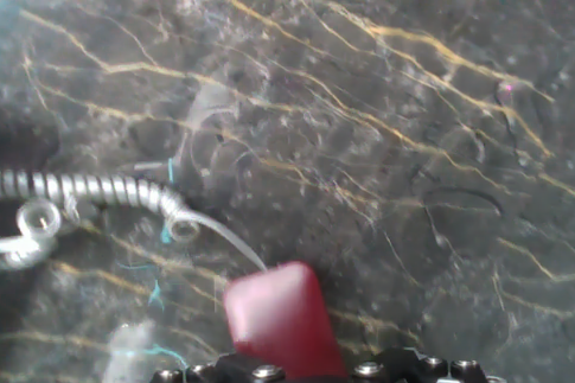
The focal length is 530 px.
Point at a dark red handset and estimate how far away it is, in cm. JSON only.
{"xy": [280, 326], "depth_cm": 25.4}
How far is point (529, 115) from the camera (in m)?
0.28
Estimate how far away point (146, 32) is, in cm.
24.1
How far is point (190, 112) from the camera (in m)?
0.25
